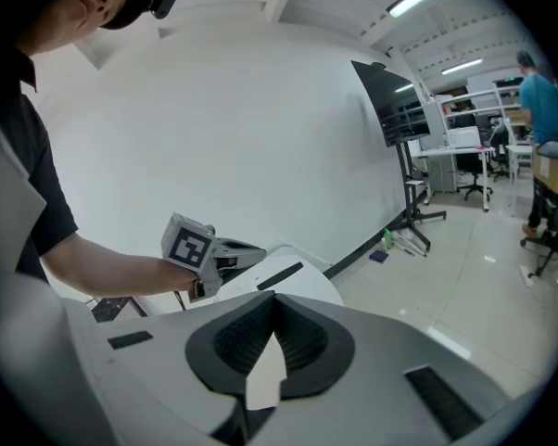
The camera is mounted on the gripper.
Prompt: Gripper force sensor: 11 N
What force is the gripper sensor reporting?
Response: The gripper force sensor reads 11 N.

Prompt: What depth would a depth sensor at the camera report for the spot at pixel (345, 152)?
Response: 110.0 centimetres

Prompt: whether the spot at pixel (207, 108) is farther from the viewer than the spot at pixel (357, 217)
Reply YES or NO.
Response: NO

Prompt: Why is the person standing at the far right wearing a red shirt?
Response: The shirt is blue, not red

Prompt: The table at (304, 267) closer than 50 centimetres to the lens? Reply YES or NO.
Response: NO

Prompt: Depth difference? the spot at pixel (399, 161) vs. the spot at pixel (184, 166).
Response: 32.7 centimetres

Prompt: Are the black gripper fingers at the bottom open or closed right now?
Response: Closed

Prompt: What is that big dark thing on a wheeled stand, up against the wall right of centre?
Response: A large screen

